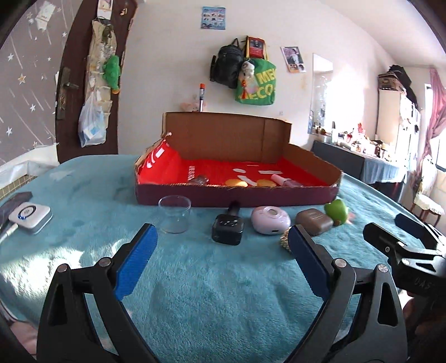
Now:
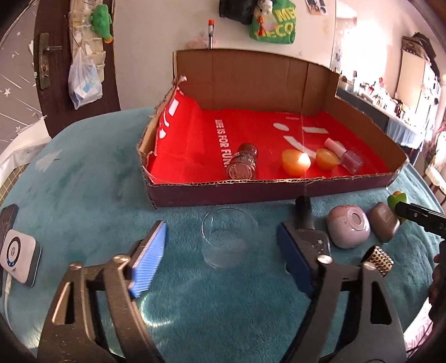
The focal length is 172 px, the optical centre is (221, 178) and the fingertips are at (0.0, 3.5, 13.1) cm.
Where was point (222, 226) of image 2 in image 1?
[177, 214]
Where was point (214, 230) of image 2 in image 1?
[171, 216]
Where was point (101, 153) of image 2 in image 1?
[104, 177]
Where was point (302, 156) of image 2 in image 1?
[242, 182]
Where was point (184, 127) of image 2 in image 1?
[165, 166]
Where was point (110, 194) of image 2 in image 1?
[109, 197]
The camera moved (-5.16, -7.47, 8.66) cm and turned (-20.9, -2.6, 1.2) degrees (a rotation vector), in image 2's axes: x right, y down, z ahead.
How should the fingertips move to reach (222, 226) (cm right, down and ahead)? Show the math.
Same point in image 1: (177, 214)
Lens distortion: small
Corrected for the turn = (177, 214) rotated by (20.9, 2.6, -1.2) degrees = (186, 151)
Parallax in y = 151 − 226 = -75 px
Pixels from centre = 151 − 178 = -27 px
Depth = (focal length × move down − pixels from centre × move ahead) / parallax = (172 × (-7.47) − (-27) × 8.66) / (-75) = (-1284.84 − (-233.82)) / (-75) = -1051.02 / (-75) = 14.0 cm
Right of the camera = (x − centre x) × depth / focal length = (222 − 221) × 14.0 / 172 = 0.1 cm
Down from the camera = (y − centre y) × depth / focal length = (226 − 178) × 14.0 / 172 = 3.9 cm
From the fingertips = (right, down, depth) − fingertips = (0.1, 3.9, 14.0) − (0.0, 3.5, 13.1) = (0.1, 0.4, 0.9) cm
Between the fingers? maybe
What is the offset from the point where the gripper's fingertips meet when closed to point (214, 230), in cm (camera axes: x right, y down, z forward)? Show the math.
Same point in image 1: (171, 216)
Lens distortion: small
Corrected for the turn = (171, 216) rotated by (20.9, 2.6, -1.2) degrees = (180, 153)
Parallax in y = 153 − 230 = -77 px
Pixels from centre = 153 − 178 = -25 px
Depth = (focal length × move down − pixels from centre × move ahead) / parallax = (172 × (-7.47) − (-25) × 8.66) / (-77) = (-1284.84 − (-216.5)) / (-77) = -1068.34 / (-77) = 13.9 cm
Right of the camera = (x − centre x) × depth / focal length = (214 − 221) × 13.9 / 172 = -0.6 cm
Down from the camera = (y − centre y) × depth / focal length = (230 − 178) × 13.9 / 172 = 4.2 cm
From the fingertips = (right, down, depth) − fingertips = (-0.6, 4.2, 13.9) − (0.0, 3.5, 13.1) = (-0.6, 0.7, 0.8) cm
Between the fingers? maybe
